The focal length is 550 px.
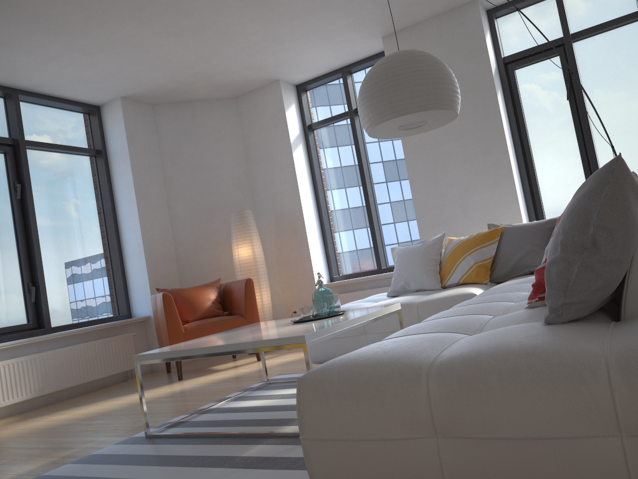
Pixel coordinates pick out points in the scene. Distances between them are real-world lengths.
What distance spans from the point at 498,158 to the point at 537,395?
4.22 metres

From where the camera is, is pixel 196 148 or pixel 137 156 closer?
pixel 137 156

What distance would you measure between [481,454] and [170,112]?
5919mm

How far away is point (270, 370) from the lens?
453cm

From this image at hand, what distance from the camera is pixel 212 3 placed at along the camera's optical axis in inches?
175

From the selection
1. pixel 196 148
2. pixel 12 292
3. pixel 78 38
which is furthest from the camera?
pixel 196 148

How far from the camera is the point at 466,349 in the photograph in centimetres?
144

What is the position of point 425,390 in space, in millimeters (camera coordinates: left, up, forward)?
(-269, -381, 1392)

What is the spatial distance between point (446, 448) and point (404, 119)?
2099 mm

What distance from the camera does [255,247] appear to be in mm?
6022

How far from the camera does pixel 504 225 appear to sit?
4171 mm

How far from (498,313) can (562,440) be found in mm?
1028

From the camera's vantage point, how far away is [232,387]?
4043mm

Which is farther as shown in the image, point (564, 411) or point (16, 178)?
point (16, 178)

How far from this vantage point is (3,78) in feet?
16.8

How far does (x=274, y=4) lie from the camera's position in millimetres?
4650

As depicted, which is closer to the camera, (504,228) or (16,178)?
(504,228)

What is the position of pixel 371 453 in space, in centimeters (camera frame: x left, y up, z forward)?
(-14, -56, 145)

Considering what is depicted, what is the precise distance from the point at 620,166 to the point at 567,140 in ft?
13.9

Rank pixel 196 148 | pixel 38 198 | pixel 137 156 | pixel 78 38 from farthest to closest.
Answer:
pixel 196 148 → pixel 137 156 → pixel 38 198 → pixel 78 38

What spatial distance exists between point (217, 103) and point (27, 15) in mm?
2640

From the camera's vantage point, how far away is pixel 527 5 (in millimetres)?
5410

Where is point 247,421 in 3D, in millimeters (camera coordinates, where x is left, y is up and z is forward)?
(369, -939, 2856)
